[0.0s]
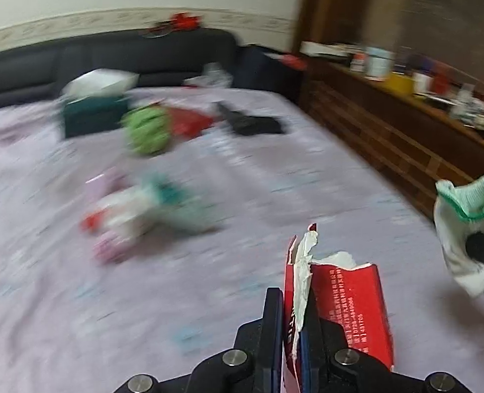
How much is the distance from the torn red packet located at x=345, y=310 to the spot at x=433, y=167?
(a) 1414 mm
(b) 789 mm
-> b
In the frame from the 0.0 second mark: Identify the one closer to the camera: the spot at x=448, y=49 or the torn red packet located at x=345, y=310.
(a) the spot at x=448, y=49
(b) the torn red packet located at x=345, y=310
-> b
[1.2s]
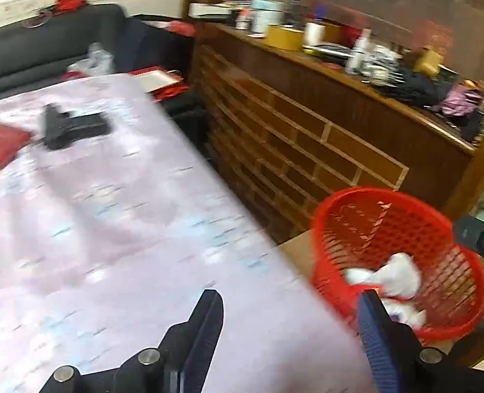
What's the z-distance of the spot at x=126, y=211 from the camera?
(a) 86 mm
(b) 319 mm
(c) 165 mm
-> b
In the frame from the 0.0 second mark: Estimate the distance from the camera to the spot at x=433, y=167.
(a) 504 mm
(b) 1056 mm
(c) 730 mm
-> c
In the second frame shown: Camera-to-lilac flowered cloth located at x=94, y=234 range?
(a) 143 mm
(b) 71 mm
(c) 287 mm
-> c
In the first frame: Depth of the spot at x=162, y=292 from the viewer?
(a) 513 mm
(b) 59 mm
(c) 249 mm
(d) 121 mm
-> c
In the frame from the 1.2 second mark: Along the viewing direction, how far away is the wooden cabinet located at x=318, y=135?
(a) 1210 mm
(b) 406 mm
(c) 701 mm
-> c
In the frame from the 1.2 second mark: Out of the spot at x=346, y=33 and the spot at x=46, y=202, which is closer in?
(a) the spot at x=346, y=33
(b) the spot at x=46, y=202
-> b
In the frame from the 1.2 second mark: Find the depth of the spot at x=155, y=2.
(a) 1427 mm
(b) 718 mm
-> a
